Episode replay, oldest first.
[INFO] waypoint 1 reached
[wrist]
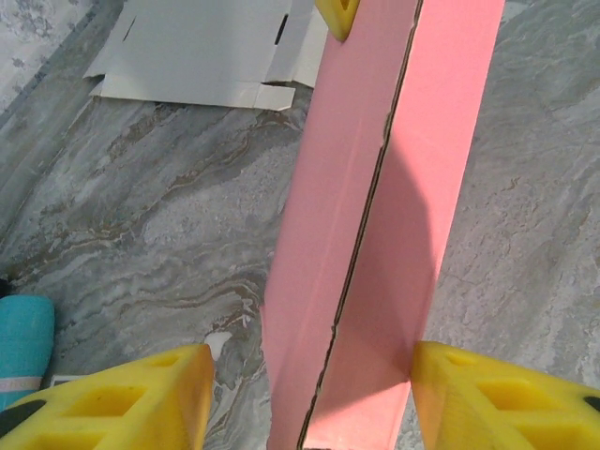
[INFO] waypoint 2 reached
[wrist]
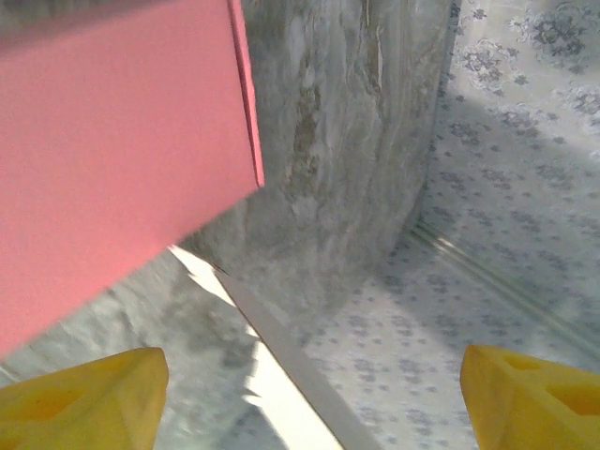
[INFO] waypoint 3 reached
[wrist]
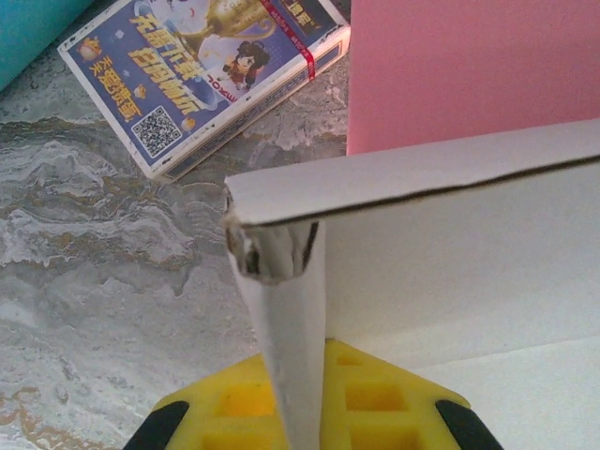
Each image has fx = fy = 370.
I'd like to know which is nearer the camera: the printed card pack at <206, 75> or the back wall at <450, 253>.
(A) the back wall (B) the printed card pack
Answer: (A) the back wall
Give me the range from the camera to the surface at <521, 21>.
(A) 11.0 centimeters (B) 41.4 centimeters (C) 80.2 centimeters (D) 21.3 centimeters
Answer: (A) 11.0 centimeters
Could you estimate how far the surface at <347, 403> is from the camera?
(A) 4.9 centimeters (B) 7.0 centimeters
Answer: (B) 7.0 centimeters
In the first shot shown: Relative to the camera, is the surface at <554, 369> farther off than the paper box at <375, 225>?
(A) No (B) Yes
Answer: (B) Yes
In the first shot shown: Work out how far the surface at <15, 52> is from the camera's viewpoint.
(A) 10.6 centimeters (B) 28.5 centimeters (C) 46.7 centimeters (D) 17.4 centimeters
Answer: (C) 46.7 centimeters
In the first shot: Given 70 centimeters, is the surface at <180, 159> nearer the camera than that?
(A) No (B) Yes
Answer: (B) Yes
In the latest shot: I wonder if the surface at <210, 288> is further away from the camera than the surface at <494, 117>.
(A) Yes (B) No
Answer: (A) Yes
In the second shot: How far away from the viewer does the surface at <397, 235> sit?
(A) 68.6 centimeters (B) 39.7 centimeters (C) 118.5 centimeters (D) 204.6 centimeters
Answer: (A) 68.6 centimeters
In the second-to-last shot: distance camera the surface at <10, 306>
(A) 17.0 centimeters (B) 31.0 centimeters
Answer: (A) 17.0 centimeters
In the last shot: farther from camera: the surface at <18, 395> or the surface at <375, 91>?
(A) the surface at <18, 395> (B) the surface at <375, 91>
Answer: (A) the surface at <18, 395>
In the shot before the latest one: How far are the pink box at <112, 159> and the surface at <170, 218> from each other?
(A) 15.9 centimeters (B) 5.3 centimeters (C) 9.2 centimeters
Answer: (B) 5.3 centimeters
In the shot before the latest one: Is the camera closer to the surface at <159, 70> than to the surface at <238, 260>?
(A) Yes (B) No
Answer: (A) Yes
